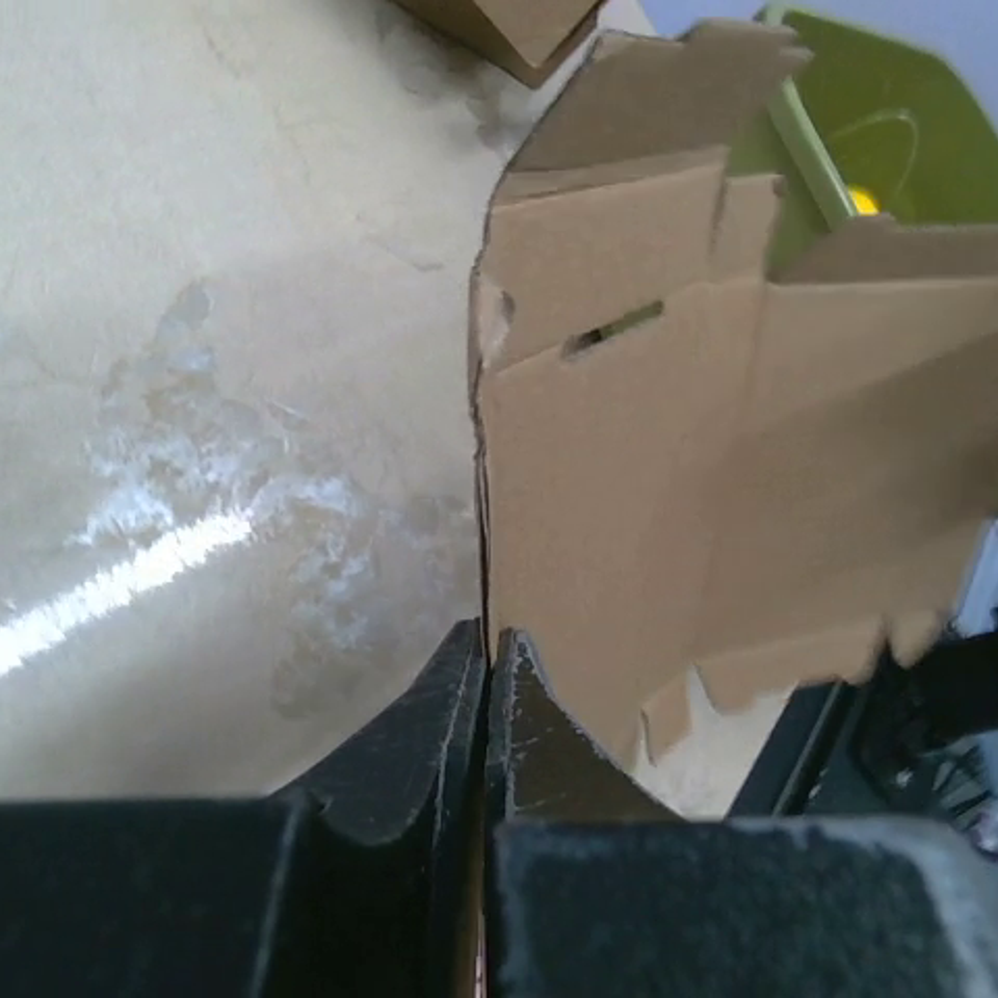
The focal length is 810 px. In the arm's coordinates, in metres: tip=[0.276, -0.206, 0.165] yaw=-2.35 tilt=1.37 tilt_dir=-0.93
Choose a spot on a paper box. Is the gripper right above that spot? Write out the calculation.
Paper box: pixel (739, 462)
Where the gripper would land: (202, 761)
Error right in the image ≈ 0.081 m
Error up in the image ≈ 0.067 m
Image right, in the arm's axes = (cos(yaw), sin(yaw)) = (cos(-2.35), sin(-2.35)) = (-0.703, -0.711)
Image up, in the arm's axes = (-sin(yaw), cos(yaw)) = (0.711, -0.703)
Move = error right × image right + error up × image up = 0.081 × (-0.703, -0.711) + 0.067 × (0.711, -0.703) = (-0.009, -0.105) m
Goal = tip + move = (0.276, -0.206) + (-0.009, -0.105) = (0.267, -0.311) m
Length of the move = √((-0.009)² + (-0.105)²) = 0.105 m
Lined up (within 0.02 m)? 0.105 ≥ 0.02, so no
